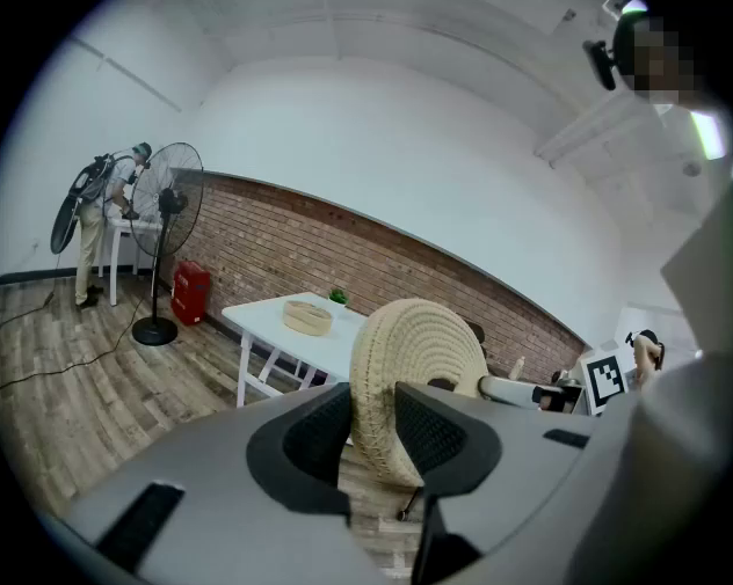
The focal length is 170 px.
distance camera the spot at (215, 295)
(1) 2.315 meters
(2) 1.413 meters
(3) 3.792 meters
2
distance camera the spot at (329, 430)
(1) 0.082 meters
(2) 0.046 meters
1
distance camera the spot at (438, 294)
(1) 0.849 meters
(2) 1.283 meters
2
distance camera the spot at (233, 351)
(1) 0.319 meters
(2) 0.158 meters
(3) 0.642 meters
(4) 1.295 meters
4
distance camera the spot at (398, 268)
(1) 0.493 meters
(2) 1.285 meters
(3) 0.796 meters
2
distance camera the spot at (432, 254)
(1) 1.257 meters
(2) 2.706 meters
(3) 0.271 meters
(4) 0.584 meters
1
